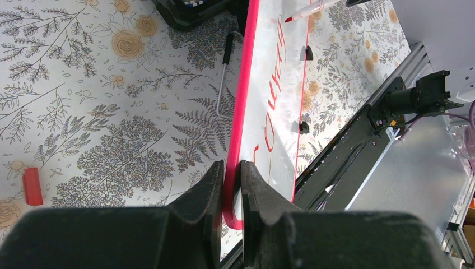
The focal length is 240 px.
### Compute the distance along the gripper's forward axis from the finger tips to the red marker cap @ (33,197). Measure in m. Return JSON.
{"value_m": 0.034}

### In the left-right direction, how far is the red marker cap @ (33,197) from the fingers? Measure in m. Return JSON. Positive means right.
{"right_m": -0.221}

